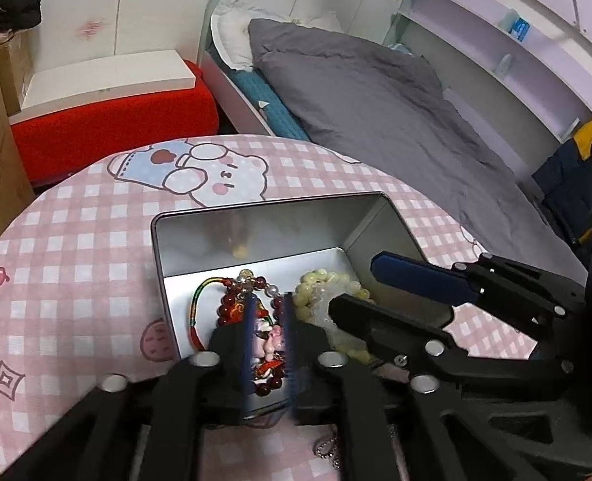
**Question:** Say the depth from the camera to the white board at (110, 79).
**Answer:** 30.1 inches

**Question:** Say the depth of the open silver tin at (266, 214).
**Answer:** 6.1 inches

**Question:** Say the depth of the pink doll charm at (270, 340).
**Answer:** 6.5 inches

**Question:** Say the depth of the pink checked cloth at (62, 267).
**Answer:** 5.9 inches

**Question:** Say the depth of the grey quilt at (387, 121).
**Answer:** 34.3 inches

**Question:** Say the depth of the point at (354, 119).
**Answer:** 32.1 inches

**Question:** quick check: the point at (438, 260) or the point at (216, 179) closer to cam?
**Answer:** The point at (216, 179)

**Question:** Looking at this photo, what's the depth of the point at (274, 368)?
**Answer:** 6.3 inches

